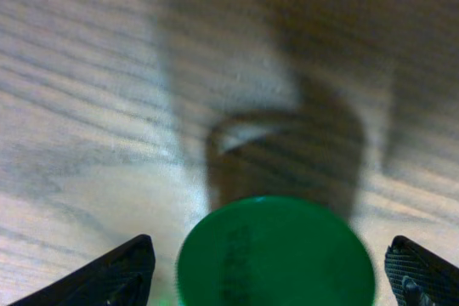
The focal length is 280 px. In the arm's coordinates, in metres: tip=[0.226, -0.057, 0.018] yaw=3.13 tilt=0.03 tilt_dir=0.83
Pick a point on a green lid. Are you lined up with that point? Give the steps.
Green lid: at (272, 253)
Where the gripper would land: (265, 245)
Error right in the picture: about 0.002 m
Error up in the picture: about -0.003 m
Picture right, in the arm's axes = (cos(yaw), sin(yaw)) = (cos(3.13), sin(3.13)) = (-1.000, 0.012)
Picture up, in the arm's axes = (-sin(yaw), cos(yaw)) = (-0.012, -1.000)
Move = error right * picture right + error up * picture up = 0.002 * (-1.000, 0.012) + (-0.003) * (-0.012, -1.000) = (-0.002, 0.003) m
Target = tip + move = (0.226, -0.057) + (-0.002, 0.003) = (0.224, -0.054) m
Distance to move = sqrt((-0.002)^2 + 0.003^2) = 0.004 m
Lined up (within 0.02 m)? 0.004 < 0.02, so yes
